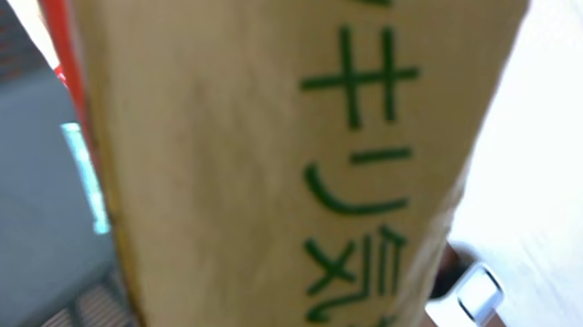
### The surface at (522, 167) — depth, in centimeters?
Its depth is about 54.0 centimeters.

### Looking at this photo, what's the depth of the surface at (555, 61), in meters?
It's 0.439 meters away.

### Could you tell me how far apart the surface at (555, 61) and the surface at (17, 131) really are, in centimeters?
Straight line: 62.8 centimeters.

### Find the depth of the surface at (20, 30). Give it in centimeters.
It's 33.6 centimeters away.

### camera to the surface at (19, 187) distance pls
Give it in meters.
Maybe 0.371 meters.

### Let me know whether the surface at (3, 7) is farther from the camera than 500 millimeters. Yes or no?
No

